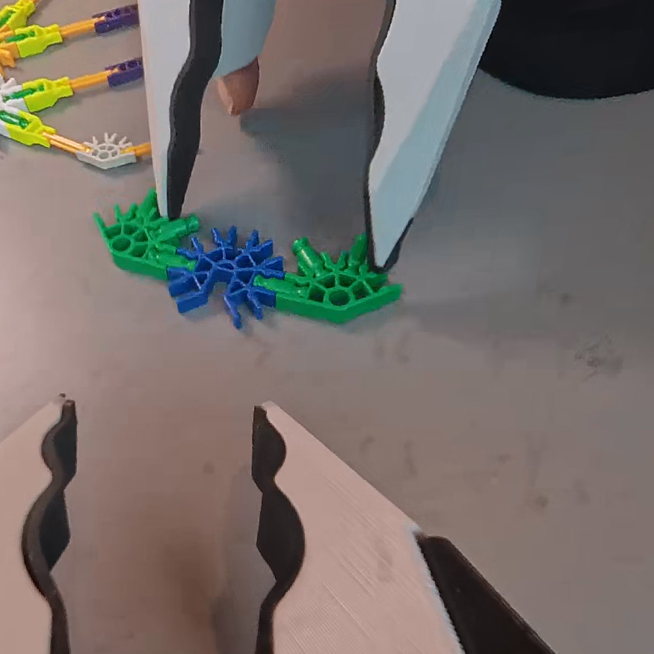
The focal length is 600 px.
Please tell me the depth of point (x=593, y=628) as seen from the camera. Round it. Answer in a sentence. That's 15 cm.
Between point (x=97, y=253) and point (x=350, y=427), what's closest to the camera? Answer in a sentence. Point (x=350, y=427) is nearer.
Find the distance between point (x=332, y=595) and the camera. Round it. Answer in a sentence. It's 8 cm away.
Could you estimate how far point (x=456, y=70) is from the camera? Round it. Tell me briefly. 18 cm.
